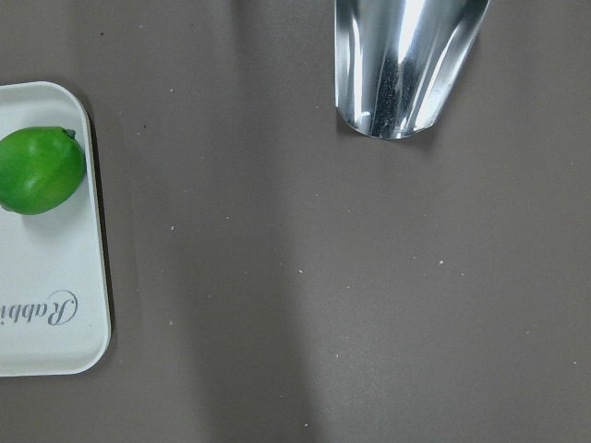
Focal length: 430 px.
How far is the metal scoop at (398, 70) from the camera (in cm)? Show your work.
True size ~ 8.3 cm
Endpoints: (334, 70), (461, 70)
Size in the image = 461 - 334 = 127 px
Distance = focal length * true size / size in the image = 430 * 8.3 / 127 = 28.1 cm
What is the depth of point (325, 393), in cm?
33.0
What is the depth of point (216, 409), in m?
0.338
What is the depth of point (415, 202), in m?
0.314
